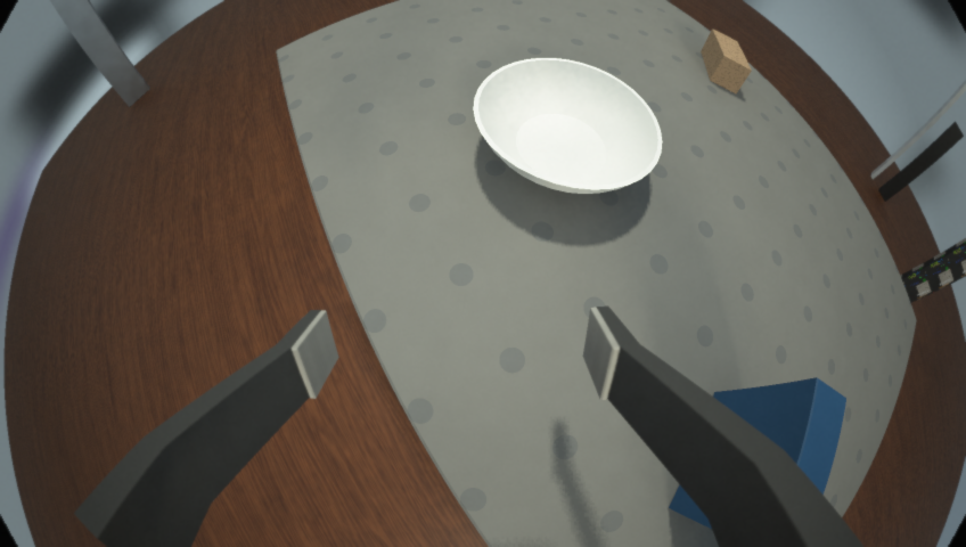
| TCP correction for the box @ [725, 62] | Right 27.1 cm and up 17.4 cm |
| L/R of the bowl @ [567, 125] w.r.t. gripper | Right |
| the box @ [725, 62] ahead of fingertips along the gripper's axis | 22.7 cm |
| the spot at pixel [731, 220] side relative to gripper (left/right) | Right |
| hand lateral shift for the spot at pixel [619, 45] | Right 15.8 cm |
